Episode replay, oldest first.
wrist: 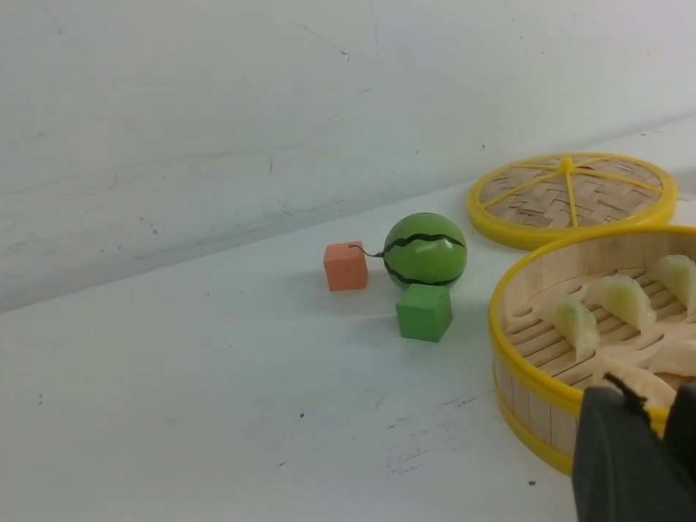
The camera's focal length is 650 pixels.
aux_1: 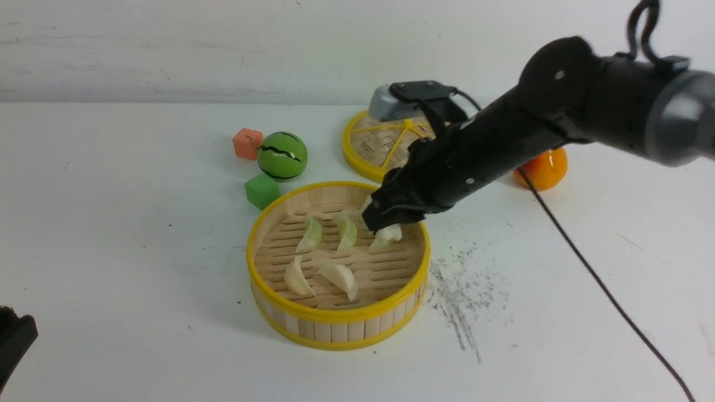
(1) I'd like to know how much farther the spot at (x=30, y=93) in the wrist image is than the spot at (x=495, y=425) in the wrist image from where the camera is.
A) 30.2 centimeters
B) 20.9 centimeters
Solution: B
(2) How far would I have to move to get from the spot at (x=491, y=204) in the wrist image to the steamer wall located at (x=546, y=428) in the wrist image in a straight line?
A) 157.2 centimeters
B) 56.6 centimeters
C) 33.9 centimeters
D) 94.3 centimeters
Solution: C
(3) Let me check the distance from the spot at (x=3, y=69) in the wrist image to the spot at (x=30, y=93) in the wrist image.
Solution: 3.0 centimeters
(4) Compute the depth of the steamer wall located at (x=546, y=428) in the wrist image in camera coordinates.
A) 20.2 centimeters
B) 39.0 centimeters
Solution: B
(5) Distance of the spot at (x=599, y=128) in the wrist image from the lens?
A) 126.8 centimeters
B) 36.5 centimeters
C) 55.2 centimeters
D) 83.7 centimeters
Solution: D
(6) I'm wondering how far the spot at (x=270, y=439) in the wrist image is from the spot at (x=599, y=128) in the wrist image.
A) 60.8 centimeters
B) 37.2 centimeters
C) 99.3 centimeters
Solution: A
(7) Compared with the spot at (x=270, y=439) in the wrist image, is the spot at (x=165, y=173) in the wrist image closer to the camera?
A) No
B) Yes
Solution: A
